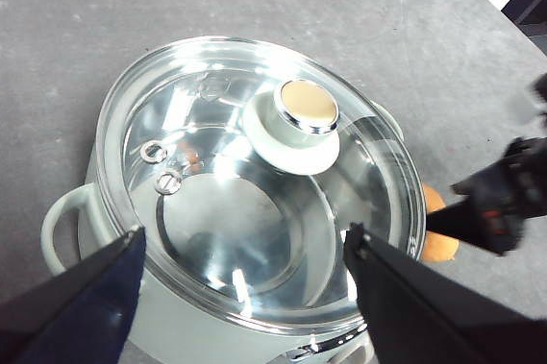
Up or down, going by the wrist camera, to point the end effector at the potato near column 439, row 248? down
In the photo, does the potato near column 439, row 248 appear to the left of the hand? No
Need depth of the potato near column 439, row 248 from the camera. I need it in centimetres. 45.4
